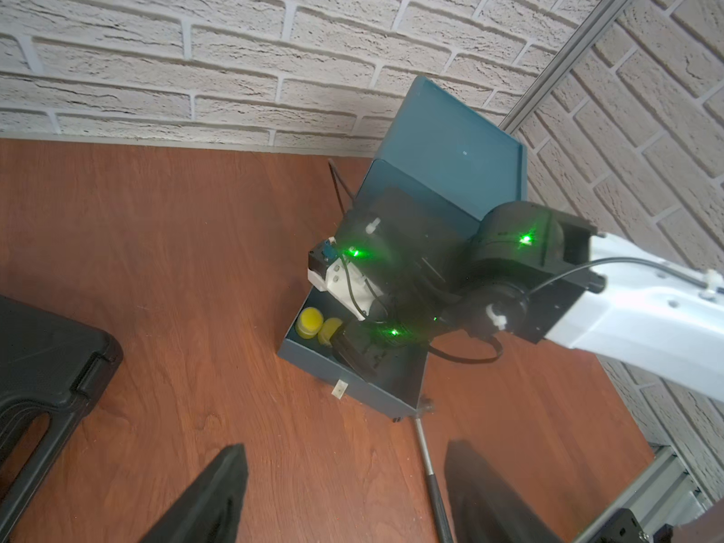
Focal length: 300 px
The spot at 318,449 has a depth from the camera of 36.5 centimetres.
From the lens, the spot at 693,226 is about 54.6 centimetres away.
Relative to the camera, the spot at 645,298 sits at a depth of 19.4 centimetres.
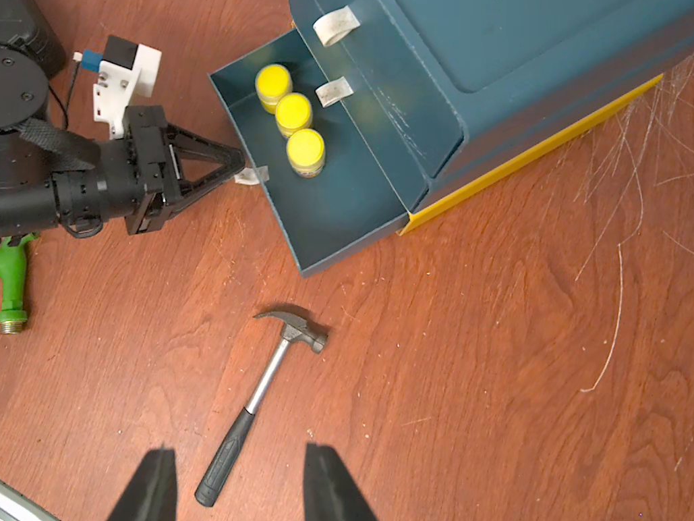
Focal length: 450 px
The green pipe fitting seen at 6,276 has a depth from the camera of 38.8 centimetres.
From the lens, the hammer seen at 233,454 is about 38.7 centimetres away.
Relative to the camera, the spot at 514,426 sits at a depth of 40.4 centimetres.
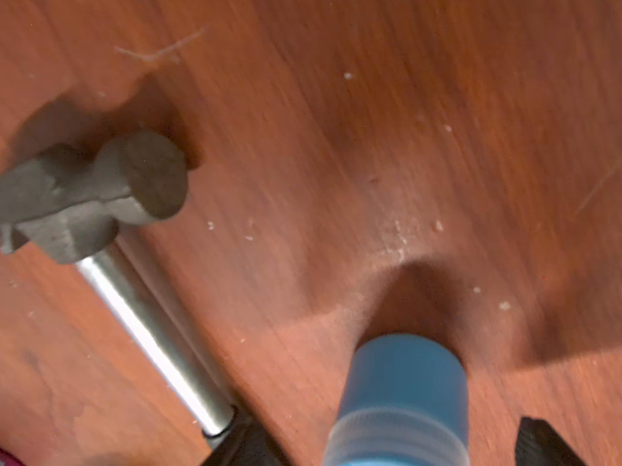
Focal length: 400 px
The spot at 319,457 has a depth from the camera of 14.2 centimetres.
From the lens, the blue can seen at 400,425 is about 8.1 centimetres away.
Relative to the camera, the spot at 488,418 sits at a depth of 10.8 centimetres.
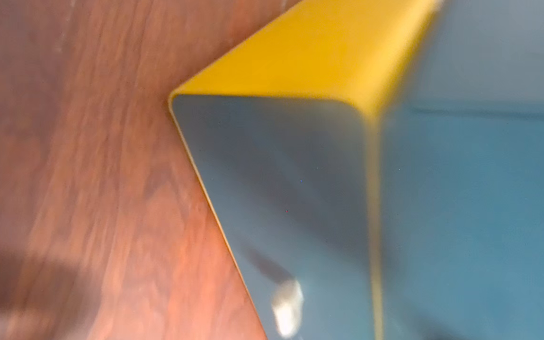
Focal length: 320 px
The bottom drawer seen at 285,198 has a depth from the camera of 10.8 centimetres.
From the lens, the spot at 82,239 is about 9.9 centimetres away.
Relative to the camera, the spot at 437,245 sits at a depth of 8.7 centimetres.
